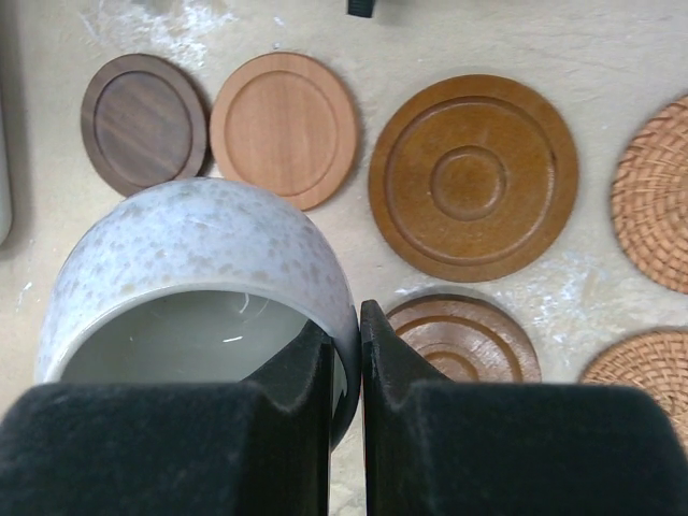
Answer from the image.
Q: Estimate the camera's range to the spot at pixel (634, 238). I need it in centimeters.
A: 22.1
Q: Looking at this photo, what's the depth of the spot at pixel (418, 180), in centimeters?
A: 23.3
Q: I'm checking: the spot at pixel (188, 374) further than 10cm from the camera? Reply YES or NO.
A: YES
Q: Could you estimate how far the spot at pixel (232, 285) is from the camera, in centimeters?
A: 9.8
